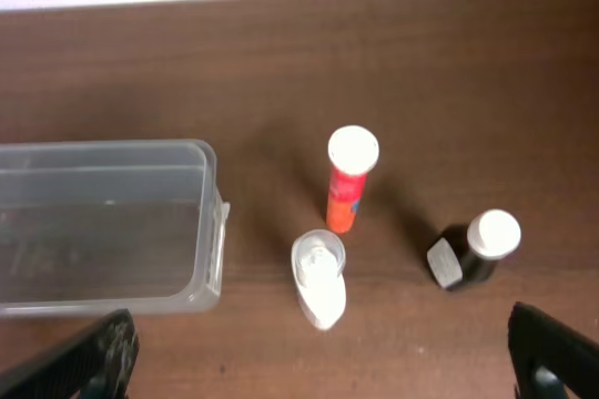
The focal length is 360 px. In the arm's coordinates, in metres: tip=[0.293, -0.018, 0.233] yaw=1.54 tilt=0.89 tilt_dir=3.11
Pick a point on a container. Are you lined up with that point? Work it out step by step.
Container: pixel (92, 217)
Going straight down, the gripper lands at: (307, 361)
Offset right in the picture ≈ -0.226 m
Offset up in the picture ≈ 0.133 m
Picture right, in the arm's axes = (cos(yaw), sin(yaw)) = (cos(1.54), sin(1.54)) = (0.031, 1.000)
Picture up, in the arm's axes = (-sin(yaw), cos(yaw)) = (-1.000, 0.031)
Move = offset right × picture right + offset up × picture up = -0.226 × (0.031, 1.000) + 0.133 × (-1.000, 0.031) = (-0.140, -0.222) m
Goal = tip + move = (0.293, -0.018) + (-0.140, -0.222) = (0.153, -0.240) m
Distance to move = √((-0.140)² + (-0.222)²) = 0.262 m
Lined up (within 0.02 m)? 0.262 ≥ 0.02, so no
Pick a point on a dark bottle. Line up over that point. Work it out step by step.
Dark bottle: pixel (474, 244)
Going straight down, the gripper lands at: (307, 361)
Offset right in the picture ≈ 0.120 m
Offset up in the picture ≈ 0.076 m
Picture right, in the arm's axes = (cos(yaw), sin(yaw)) = (cos(1.54), sin(1.54)) = (0.031, 1.000)
Picture up, in the arm's axes = (-sin(yaw), cos(yaw)) = (-1.000, 0.031)
Move = offset right × picture right + offset up × picture up = 0.120 × (0.031, 1.000) + 0.076 × (-1.000, 0.031) = (-0.072, 0.122) m
Goal = tip + move = (0.293, -0.018) + (-0.072, 0.122) = (0.221, 0.104) m
Distance to move = √((-0.072)² + 0.122²) = 0.142 m
Lined up already (within 0.02 m)? 0.142 ≥ 0.02, so no
